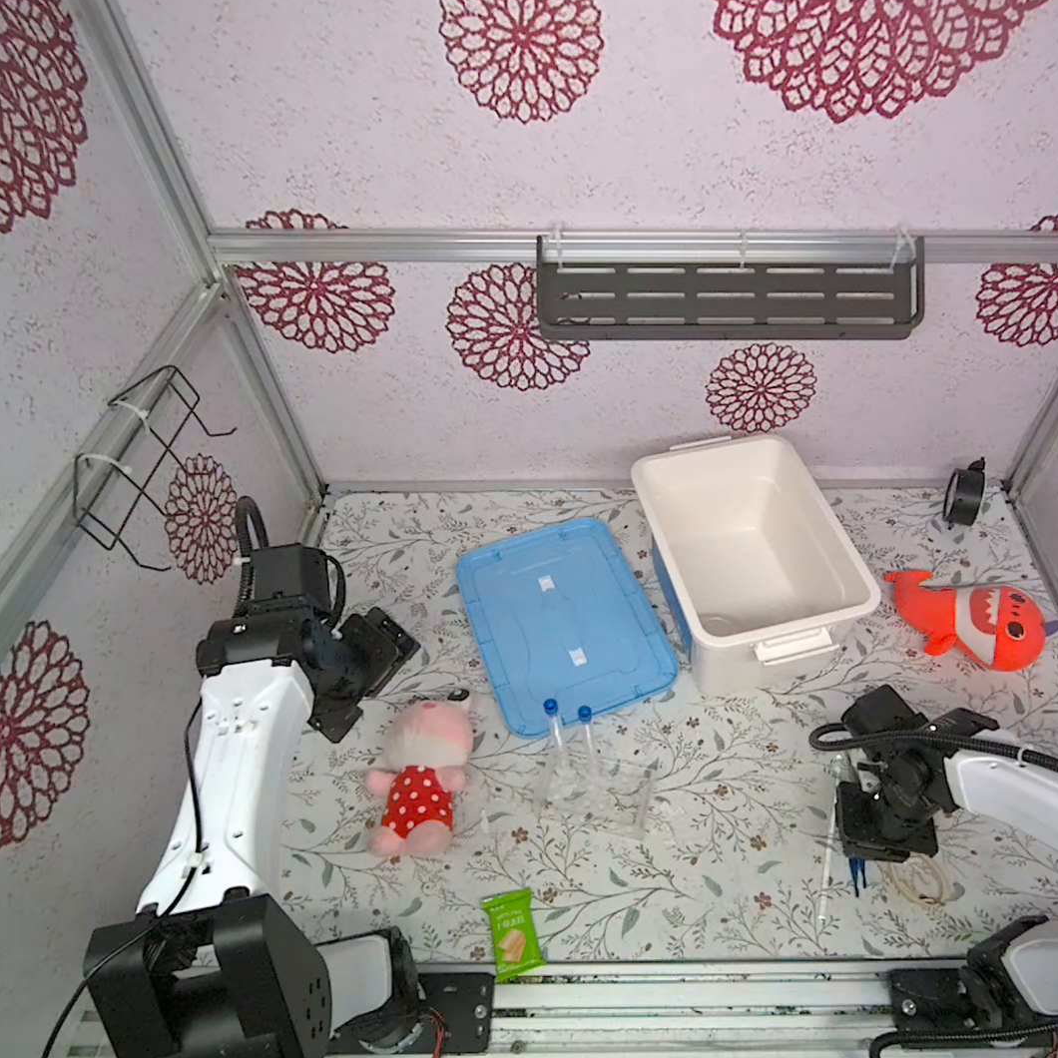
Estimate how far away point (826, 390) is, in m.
1.157
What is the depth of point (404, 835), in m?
0.817
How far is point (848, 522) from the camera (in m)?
1.198
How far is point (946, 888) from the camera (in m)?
0.836
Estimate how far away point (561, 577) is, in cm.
111.7
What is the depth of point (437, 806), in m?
0.843
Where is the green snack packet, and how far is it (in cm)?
(517, 948), 78.6 cm
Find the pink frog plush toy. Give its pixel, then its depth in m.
(422, 777), 0.857 m
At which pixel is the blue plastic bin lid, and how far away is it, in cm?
(561, 629), 103.5 cm
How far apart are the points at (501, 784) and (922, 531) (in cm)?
74.9
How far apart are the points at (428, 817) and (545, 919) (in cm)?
17.0
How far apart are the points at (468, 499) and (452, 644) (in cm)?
27.9
